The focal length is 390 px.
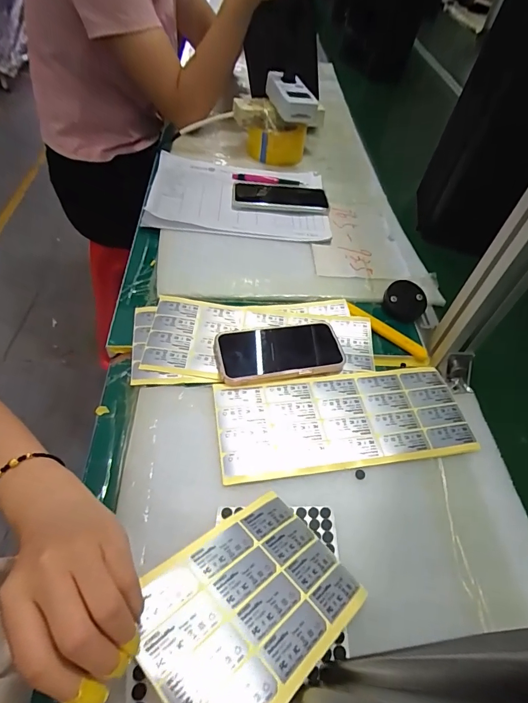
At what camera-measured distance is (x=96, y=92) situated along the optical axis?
0.855m

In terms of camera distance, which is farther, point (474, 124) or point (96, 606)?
point (474, 124)

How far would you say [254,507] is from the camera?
33.5 cm

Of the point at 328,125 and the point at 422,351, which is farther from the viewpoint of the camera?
the point at 328,125

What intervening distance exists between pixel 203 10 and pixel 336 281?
2.810ft

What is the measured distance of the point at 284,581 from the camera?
284mm

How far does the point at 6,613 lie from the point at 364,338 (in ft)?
1.420

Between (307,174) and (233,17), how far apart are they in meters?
0.474

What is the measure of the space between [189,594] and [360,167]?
0.827m

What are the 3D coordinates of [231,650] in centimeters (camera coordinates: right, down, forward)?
(-2.1, 19.2, 23.6)

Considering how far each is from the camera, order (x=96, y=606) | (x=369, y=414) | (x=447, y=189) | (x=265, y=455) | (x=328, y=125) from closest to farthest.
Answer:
(x=96, y=606) → (x=265, y=455) → (x=369, y=414) → (x=447, y=189) → (x=328, y=125)

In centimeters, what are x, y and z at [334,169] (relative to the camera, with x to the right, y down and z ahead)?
(14.8, -37.1, 83.3)

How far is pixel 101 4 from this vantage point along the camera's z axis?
0.713 metres

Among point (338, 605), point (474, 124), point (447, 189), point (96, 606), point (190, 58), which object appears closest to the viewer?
point (96, 606)

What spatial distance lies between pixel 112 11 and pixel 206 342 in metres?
0.621

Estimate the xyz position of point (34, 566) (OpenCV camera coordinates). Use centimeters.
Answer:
(-12.8, 12.1, 21.6)

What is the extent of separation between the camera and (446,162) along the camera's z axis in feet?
2.263

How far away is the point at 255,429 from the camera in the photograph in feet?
1.330

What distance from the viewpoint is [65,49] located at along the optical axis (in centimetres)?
79.9

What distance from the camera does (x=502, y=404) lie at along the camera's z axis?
93.2cm

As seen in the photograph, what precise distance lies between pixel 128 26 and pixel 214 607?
88.1 centimetres

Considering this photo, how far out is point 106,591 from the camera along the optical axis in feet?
0.696

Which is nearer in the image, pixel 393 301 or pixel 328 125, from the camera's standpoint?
pixel 393 301
